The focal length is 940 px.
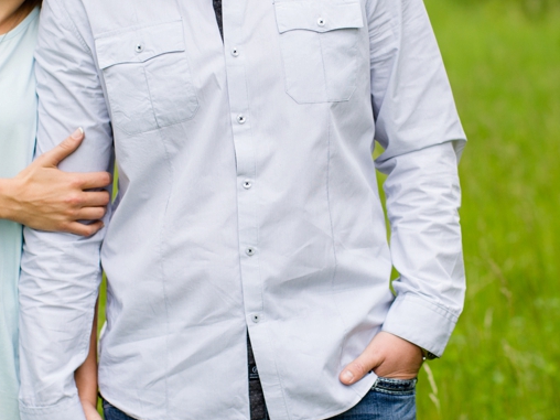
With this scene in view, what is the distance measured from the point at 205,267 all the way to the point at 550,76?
6.85 m

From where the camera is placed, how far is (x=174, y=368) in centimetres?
189

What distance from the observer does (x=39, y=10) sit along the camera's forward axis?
7.06 ft

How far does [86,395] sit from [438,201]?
85 centimetres

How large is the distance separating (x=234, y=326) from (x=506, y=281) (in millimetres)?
2562

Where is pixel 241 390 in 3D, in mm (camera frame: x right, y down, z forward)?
(-75, 358, 1874)

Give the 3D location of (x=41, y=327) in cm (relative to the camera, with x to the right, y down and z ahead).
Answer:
(-48, 24, 191)

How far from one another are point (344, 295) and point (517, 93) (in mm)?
6241

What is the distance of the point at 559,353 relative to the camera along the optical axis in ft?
12.0

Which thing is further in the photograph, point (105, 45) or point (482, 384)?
point (482, 384)

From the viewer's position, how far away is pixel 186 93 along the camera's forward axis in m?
1.87

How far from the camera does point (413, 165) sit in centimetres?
204

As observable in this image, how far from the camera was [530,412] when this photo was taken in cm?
335

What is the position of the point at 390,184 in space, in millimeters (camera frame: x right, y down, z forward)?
(243, -56, 2054)

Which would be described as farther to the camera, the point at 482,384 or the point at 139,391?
the point at 482,384

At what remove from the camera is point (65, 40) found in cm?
195

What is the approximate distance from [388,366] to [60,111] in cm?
86

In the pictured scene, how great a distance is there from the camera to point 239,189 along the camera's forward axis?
187 cm

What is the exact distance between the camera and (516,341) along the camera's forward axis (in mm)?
3778

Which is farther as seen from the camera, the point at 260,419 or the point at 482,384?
the point at 482,384

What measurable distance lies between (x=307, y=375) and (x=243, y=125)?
0.51m
